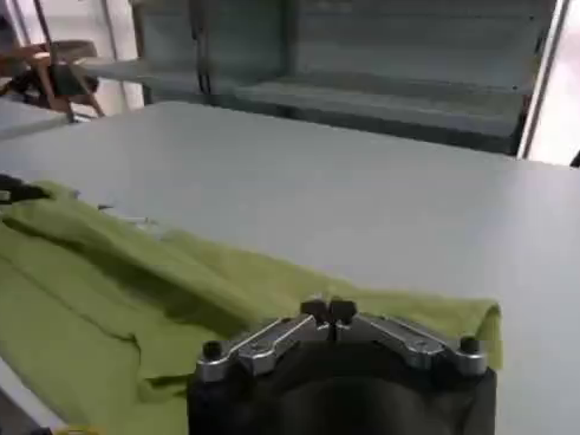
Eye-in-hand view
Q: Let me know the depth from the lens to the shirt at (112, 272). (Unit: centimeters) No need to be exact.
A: 34 cm
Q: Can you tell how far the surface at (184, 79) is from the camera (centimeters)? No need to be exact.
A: 156 cm
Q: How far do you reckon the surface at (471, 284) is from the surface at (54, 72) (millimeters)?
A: 2815 mm
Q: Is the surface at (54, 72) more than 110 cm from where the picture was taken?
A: Yep
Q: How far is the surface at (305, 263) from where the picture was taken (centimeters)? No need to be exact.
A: 35 cm
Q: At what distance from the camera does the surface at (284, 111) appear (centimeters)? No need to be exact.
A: 163 cm
